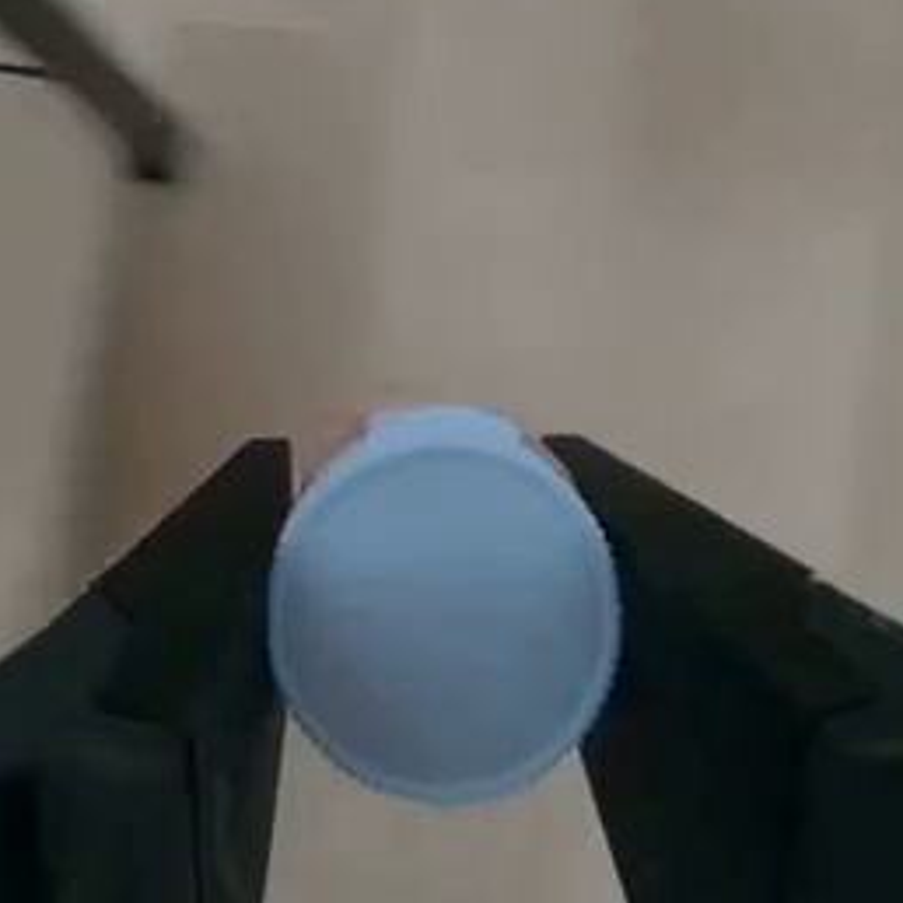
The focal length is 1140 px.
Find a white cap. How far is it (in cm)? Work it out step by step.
Pixel: (442, 582)
Edge pixels: (314, 484), (574, 744)
Apparent span = √((574 − 314)² + (744 − 484)²) = 368 px
True span ≈ 2.6 cm
Depth = focal length × true span ÷ apparent span = 1140 × 2.6 ÷ 368 = 8.1 cm
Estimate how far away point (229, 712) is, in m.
0.07
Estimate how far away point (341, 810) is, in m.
0.21
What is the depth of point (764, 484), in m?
0.21
